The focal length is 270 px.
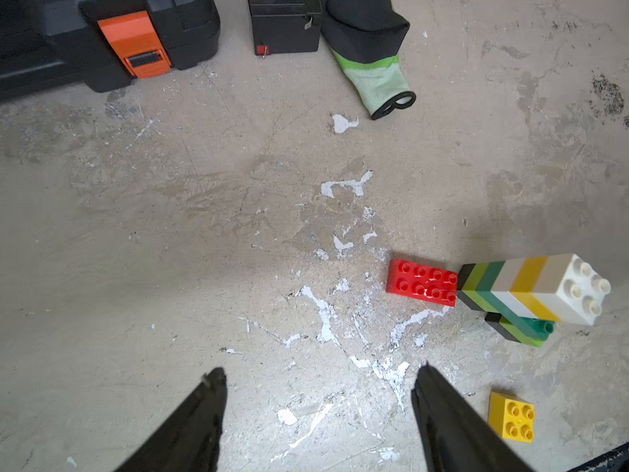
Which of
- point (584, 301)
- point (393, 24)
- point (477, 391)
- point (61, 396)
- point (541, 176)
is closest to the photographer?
point (584, 301)

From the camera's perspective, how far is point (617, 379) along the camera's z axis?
0.290 metres

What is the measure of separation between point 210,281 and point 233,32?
0.248m

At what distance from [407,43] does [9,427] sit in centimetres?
50.5

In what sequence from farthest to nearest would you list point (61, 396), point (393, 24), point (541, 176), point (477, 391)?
point (541, 176)
point (393, 24)
point (477, 391)
point (61, 396)

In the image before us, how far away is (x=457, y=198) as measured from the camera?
0.299 meters

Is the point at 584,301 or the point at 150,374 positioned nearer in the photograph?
the point at 584,301

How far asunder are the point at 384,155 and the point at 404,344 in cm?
18.6

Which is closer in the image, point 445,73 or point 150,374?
point 150,374

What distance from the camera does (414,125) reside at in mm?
306

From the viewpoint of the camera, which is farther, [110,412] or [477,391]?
[477,391]

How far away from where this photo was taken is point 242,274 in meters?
0.259

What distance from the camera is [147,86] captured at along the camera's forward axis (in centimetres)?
27.5

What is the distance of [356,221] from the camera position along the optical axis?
280mm

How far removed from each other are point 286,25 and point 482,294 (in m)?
0.300

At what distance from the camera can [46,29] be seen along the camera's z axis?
0.197 m

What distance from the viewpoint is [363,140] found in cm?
29.5

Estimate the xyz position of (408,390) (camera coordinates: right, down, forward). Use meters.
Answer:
(0.090, 0.138, 0.261)

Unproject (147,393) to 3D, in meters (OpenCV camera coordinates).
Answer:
(-0.137, 0.121, 0.236)

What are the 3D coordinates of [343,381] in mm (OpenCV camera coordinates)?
(27, 126, 255)

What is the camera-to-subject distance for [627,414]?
0.286 meters

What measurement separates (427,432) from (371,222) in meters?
0.207

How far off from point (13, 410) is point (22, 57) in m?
0.252
